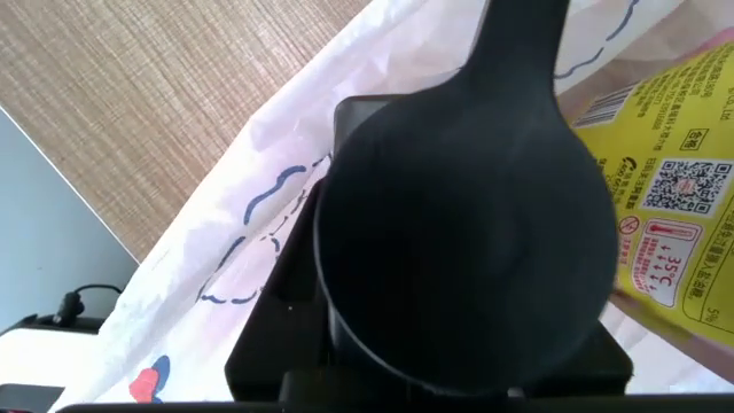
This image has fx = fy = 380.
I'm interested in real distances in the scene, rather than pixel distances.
Prompt: how far away is pixel (29,63) from pixel (141,38)
Response: Around 52 mm.

Prompt: Need depth of pixel (241,47) from the camera.
Response: About 188 mm from the camera.

Prompt: How far off is pixel (141,38) from whoever took this picture?
Response: It's roughly 182 mm from the lens.

Prompt: I want to know how far pixel (298,33) is from the camera.
Response: Depth: 192 mm.

